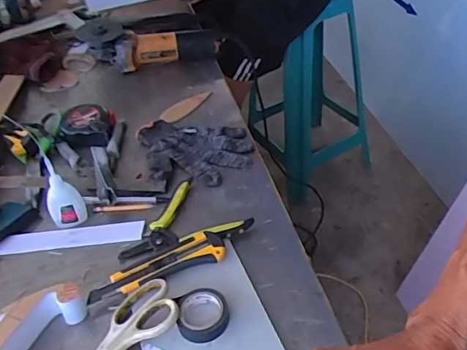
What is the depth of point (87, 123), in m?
0.808
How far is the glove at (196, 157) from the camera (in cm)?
78.4
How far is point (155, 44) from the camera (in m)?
0.972
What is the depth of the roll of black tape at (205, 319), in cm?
54.8
